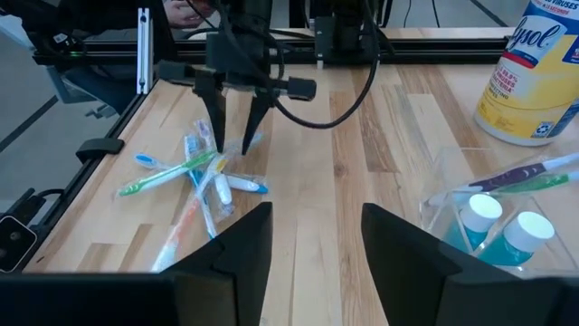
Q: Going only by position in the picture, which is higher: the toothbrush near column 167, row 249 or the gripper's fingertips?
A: The gripper's fingertips.
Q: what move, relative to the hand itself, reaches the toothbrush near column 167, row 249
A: 139 mm to the left, 136 mm down, 159 mm forward.
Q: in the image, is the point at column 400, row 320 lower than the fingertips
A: Yes.
